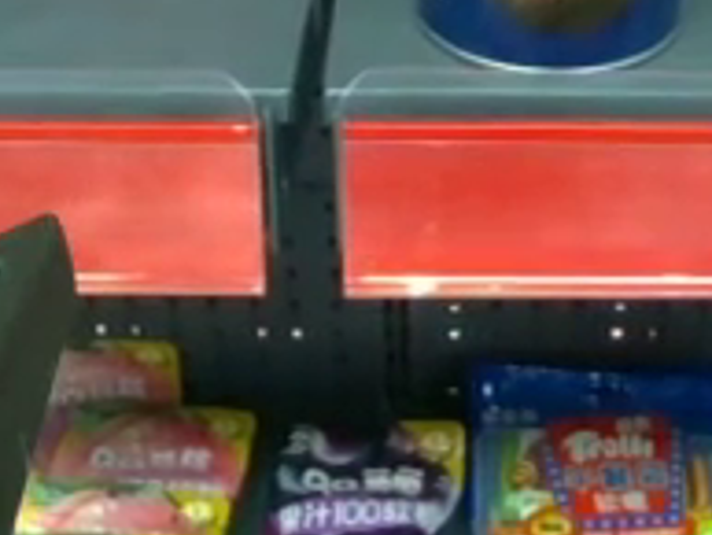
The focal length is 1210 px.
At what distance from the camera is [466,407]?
2.352 ft

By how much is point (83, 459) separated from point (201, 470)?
2.69 inches

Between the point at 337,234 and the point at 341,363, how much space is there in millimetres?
460

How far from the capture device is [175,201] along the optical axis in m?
0.270

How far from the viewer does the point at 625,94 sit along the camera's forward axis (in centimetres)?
25.9

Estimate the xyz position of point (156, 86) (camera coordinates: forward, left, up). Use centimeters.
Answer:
(27.3, 4.3, 4.0)

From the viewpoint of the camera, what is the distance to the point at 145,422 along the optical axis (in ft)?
2.352

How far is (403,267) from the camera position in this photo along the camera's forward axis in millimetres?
267

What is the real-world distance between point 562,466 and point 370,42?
0.414m

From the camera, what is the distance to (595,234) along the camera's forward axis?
0.261 m

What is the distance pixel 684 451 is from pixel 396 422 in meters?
0.168

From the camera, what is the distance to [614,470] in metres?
0.650

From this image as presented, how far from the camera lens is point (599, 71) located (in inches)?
10.57

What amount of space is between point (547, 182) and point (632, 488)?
420 millimetres

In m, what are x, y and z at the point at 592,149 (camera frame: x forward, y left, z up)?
(0.256, -0.052, 0.025)

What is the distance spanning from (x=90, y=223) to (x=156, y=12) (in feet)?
0.205

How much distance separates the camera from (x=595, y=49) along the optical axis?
26.7cm

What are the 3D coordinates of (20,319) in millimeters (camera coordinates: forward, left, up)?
(114, 30, -5)
